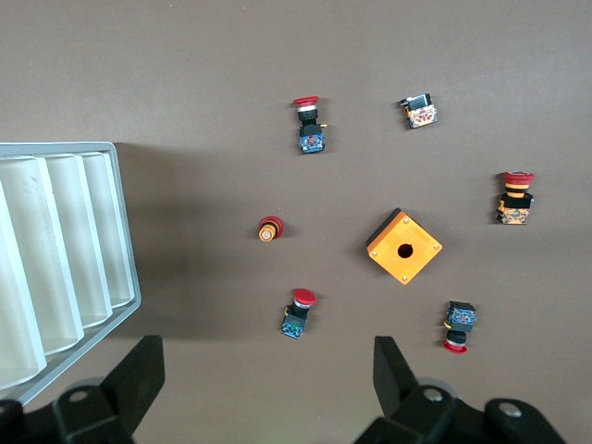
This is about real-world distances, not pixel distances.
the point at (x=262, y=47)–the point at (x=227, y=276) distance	36.4 cm
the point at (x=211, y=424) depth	68.9 cm
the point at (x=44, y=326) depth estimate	46.4 cm
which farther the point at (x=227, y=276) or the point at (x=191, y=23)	the point at (x=227, y=276)
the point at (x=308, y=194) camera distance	56.5 cm
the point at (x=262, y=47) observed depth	51.9 cm
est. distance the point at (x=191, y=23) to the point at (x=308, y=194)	30.4 cm
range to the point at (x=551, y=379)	60.1 cm
